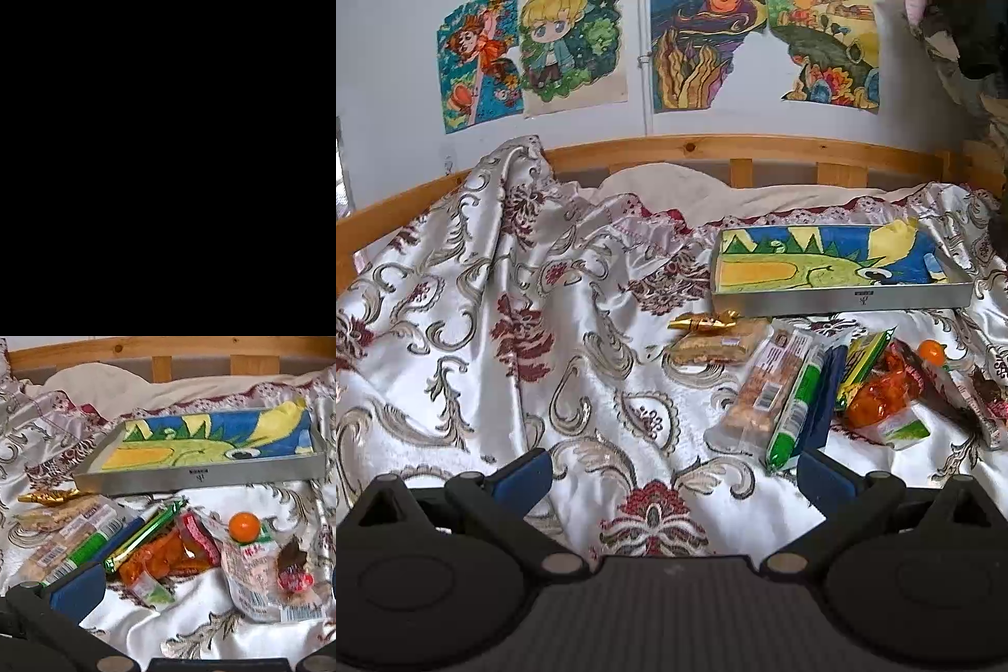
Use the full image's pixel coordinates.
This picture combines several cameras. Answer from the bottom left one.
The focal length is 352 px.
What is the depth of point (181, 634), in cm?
25.1
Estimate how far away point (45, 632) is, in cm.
6.2
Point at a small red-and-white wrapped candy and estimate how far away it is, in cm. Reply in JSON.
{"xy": [294, 576], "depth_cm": 28.6}
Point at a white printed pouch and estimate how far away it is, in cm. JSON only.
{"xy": [253, 573], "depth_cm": 31.7}
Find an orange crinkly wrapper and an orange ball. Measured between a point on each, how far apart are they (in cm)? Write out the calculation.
Orange crinkly wrapper: at (167, 555), depth ≈ 30.6 cm
Orange ball: at (244, 524), depth ≈ 36.3 cm
Gap in the image plane ≈ 7.5 cm
Depth gap = 36.3 − 30.6 = 5.7 cm
Total distance = √(gap in the image plane² + depth gap²) = √(7.5² + 5.7²) = 9.4 cm
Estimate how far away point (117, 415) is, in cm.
74.1
